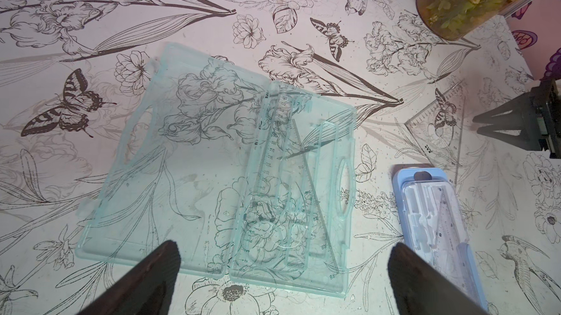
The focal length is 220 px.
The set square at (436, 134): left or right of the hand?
Right.
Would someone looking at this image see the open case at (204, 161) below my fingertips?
No.
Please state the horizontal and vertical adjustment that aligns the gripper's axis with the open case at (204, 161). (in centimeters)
10.4 centimeters left / 6.8 centimeters down.
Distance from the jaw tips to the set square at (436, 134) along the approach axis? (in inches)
11.7 inches.
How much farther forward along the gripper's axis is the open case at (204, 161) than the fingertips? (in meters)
0.171 meters.
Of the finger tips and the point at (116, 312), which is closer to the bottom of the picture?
The point at (116, 312).
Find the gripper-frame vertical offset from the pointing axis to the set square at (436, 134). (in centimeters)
9.8 centimeters down.
